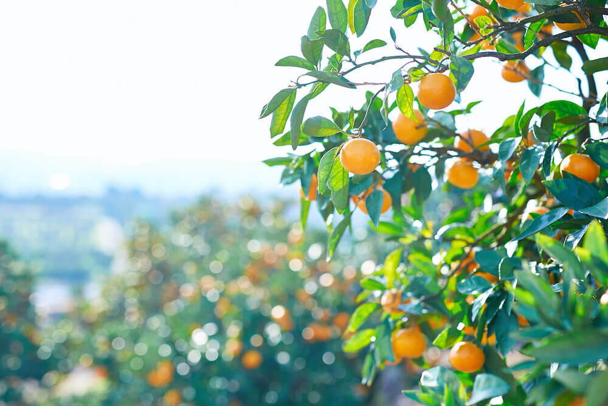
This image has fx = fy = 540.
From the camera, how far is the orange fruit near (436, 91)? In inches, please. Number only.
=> 33.8
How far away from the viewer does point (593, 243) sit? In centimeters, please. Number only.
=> 64.2
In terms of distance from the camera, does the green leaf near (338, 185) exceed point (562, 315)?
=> Yes.
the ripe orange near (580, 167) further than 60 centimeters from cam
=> Yes.
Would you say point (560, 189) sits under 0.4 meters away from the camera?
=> No.
